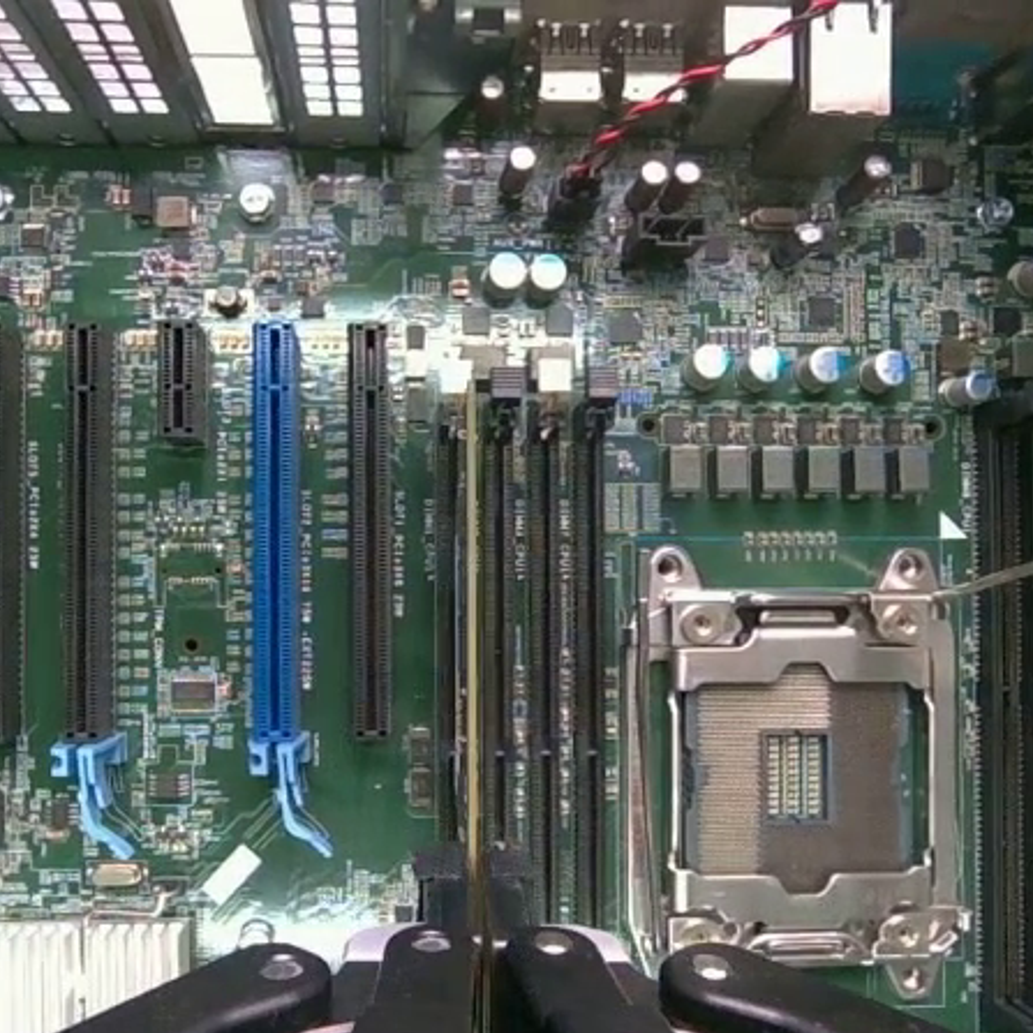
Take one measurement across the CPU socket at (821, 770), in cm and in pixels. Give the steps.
Physical span ≈ 6.6 cm
Endpoints: (672, 778), (958, 764)
Apparent span = √((958 - 672)² + (778 - 764)²) = 286 px
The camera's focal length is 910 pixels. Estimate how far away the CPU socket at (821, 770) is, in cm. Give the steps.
Depth = focal length · physical span / apparent span = 910 · 6.6 / 286 = 21.0 cm
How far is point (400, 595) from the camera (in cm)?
20.3
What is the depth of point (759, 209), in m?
0.208
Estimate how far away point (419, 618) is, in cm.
20.3
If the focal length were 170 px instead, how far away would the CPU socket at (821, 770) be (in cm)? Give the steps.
Depth = focal length · physical span / apparent span = 170 · 6.6 / 286 = 3.9 cm
